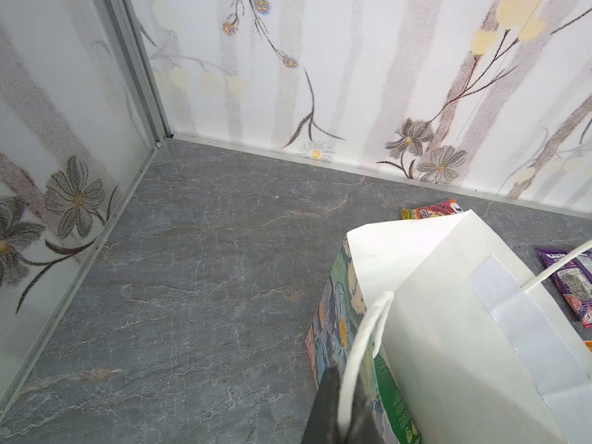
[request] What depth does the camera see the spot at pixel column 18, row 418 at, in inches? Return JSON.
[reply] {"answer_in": 13.6}
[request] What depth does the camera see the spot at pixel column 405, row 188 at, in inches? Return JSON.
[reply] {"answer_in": 23.2}
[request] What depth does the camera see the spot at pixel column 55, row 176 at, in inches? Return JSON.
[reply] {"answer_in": 16.0}
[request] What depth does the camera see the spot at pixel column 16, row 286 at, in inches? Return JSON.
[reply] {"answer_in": 14.5}
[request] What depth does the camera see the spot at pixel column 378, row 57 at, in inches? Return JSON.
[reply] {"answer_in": 17.2}
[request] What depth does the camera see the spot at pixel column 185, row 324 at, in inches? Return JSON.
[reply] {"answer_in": 15.9}
